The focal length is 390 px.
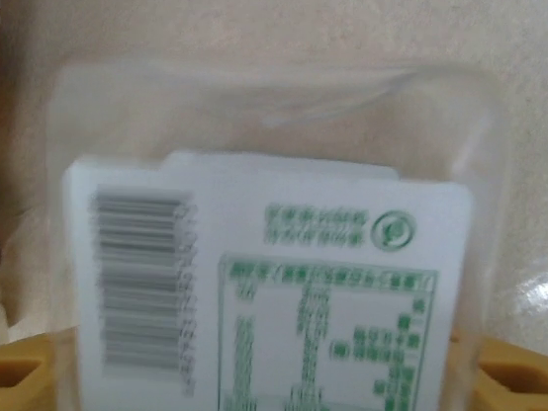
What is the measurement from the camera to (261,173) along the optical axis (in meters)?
0.05

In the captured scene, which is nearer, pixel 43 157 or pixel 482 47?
pixel 482 47

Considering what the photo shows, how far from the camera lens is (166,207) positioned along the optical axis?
0.05 meters

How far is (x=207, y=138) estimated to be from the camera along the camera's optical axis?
0.09 meters

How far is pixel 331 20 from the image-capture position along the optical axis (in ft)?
0.27

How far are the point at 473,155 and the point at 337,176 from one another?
4.6 centimetres

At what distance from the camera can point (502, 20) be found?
0.08 metres

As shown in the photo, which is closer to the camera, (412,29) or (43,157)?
(412,29)

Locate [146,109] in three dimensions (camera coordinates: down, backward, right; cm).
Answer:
(-2.3, -9.2, -3.1)

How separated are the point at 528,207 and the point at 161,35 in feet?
0.29

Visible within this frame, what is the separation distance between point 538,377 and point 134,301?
7.0 centimetres

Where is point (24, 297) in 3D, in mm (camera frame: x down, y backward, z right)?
(27, -111, -73)

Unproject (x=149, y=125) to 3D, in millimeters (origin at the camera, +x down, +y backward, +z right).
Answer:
(-19, -93, -30)

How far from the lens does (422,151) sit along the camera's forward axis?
84 millimetres

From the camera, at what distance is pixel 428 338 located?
0.181ft

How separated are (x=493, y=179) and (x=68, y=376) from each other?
9.1cm

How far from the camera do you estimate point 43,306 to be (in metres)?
0.11

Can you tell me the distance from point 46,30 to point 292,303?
89mm

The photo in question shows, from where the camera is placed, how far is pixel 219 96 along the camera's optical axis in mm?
89
